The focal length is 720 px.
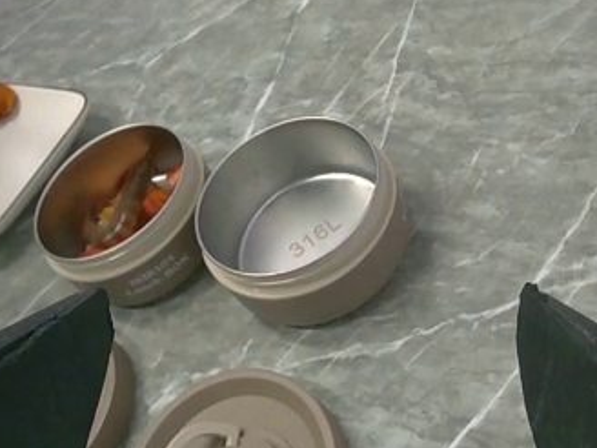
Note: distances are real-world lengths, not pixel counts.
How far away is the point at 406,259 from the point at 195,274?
0.456 ft

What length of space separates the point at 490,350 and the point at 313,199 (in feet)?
0.48

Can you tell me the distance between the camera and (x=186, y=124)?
556 mm

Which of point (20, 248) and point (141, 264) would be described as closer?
point (141, 264)

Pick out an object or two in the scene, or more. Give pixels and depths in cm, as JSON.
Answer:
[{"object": "empty tin", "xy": [304, 219], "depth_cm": 43.6}, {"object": "filled tin", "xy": [117, 212], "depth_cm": 48.0}]

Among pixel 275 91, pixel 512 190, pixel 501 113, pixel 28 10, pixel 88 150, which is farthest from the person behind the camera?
pixel 28 10

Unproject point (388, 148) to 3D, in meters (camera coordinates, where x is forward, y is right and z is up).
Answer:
(0.458, 0.058, 0.049)

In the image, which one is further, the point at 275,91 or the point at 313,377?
the point at 275,91

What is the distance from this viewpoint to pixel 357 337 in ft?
1.26

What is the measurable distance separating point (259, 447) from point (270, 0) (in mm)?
399

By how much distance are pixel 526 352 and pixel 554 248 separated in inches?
9.75

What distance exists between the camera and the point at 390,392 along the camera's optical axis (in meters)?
0.36

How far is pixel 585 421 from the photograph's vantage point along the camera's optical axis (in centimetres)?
10.4

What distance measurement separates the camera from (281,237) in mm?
436

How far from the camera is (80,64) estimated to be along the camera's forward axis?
0.67 meters

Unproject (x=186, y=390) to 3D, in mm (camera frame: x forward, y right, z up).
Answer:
(387, -60, -89)

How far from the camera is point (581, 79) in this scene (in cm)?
42.9

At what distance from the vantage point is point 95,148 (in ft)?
1.61
